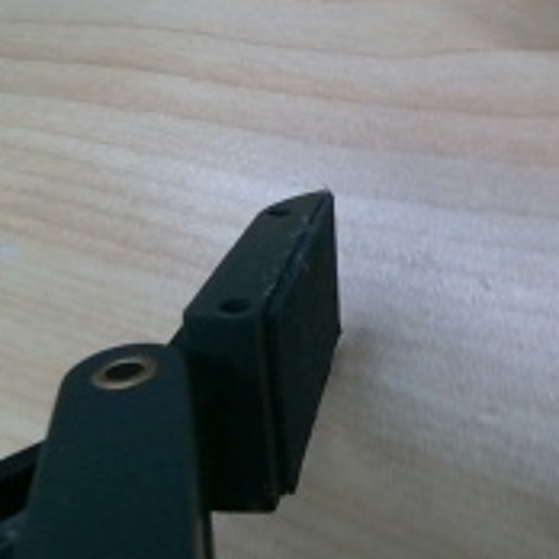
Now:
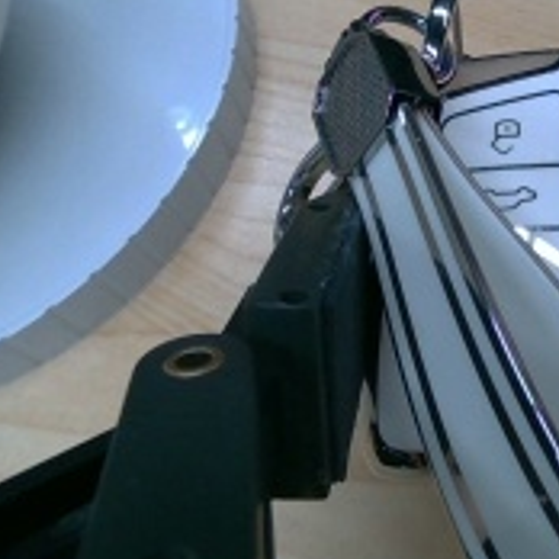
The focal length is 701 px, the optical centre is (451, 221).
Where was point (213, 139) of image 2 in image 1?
out of view
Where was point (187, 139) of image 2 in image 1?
out of view
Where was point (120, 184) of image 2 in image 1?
out of view
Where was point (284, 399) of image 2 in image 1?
on the gripper
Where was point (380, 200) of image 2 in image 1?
out of view
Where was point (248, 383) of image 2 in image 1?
on the gripper
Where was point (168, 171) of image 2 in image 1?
out of view
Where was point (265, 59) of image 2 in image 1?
out of view
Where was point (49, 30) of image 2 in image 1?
out of view
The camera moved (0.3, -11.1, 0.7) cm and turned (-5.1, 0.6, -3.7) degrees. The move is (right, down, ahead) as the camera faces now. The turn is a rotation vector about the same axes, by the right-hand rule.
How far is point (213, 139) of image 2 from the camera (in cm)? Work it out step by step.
Same point in image 1: out of view, so can't triangulate
Depth ~ 15.6 cm
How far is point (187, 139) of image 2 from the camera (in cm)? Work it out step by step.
Same point in image 1: out of view, so can't triangulate
Depth ~ 15.2 cm
